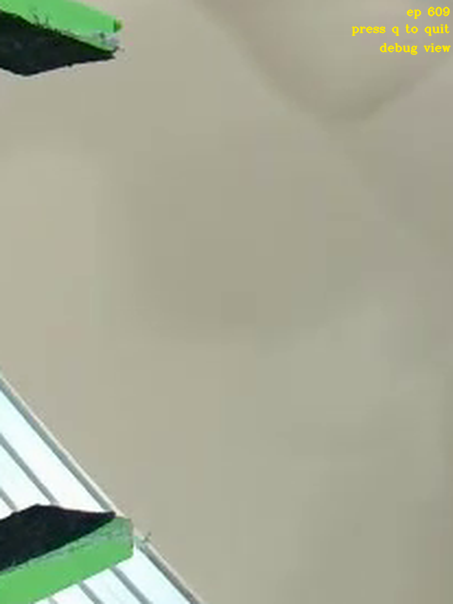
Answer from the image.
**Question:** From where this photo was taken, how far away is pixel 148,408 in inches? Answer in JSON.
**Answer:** {"value_in": 18.5}

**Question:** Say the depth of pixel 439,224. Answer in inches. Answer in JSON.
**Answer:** {"value_in": 18.2}

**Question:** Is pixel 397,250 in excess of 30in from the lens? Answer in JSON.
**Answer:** {"value": false}

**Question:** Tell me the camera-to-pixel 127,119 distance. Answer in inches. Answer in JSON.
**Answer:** {"value_in": 19.2}

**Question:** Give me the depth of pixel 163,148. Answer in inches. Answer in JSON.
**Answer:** {"value_in": 19.0}

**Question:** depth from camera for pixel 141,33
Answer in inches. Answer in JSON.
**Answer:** {"value_in": 19.4}

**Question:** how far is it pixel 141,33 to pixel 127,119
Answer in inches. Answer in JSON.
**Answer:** {"value_in": 2.3}

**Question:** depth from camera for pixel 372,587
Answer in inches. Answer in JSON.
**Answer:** {"value_in": 17.5}

